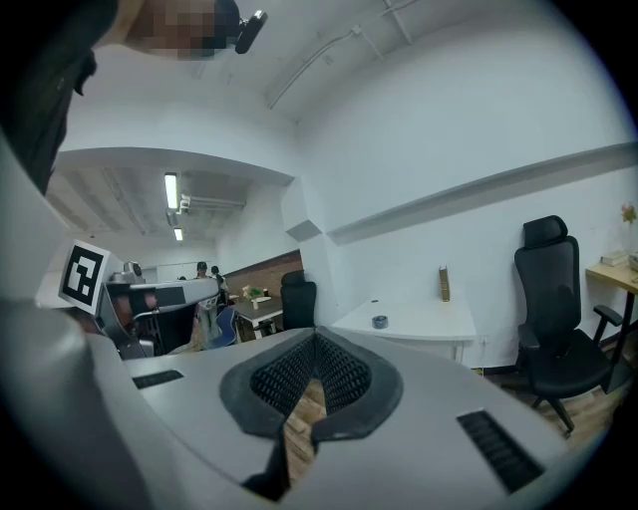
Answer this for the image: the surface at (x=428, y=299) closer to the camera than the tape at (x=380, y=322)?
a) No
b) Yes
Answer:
a)
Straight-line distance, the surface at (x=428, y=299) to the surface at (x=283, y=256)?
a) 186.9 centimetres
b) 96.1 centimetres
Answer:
a)
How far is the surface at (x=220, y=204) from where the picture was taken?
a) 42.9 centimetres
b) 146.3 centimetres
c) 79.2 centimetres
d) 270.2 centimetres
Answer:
d)
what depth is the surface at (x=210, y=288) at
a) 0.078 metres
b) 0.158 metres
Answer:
b)
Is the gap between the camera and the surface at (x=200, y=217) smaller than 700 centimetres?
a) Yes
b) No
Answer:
a)
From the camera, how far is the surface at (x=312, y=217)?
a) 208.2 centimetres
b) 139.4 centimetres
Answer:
b)
